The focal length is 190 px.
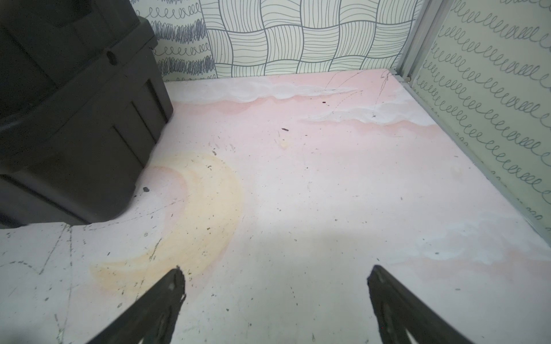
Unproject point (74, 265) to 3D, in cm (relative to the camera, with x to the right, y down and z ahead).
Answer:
(-17.5, 7.9, 17.0)

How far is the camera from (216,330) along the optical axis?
0.14 metres

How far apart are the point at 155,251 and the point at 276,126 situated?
0.20 meters

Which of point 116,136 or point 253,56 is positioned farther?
point 253,56

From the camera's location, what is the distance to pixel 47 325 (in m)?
0.14

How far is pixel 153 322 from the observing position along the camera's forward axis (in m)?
0.07

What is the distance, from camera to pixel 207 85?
0.37 metres

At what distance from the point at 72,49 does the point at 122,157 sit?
85 millimetres

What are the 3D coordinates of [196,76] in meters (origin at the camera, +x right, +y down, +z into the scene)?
(-0.155, -0.176, 0.394)

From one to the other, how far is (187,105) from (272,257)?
274 millimetres

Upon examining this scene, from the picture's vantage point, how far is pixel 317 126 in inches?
10.97

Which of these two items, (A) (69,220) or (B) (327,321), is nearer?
(B) (327,321)

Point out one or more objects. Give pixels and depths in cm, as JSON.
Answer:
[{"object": "black toolbox", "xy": [75, 118], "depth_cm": 13.7}]

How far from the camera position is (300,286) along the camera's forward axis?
15.5cm

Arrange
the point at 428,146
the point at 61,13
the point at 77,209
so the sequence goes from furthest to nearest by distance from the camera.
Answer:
the point at 428,146 → the point at 77,209 → the point at 61,13

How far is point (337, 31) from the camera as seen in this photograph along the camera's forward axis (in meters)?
0.36

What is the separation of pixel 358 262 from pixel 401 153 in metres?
0.15

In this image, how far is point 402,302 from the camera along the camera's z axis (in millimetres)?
71
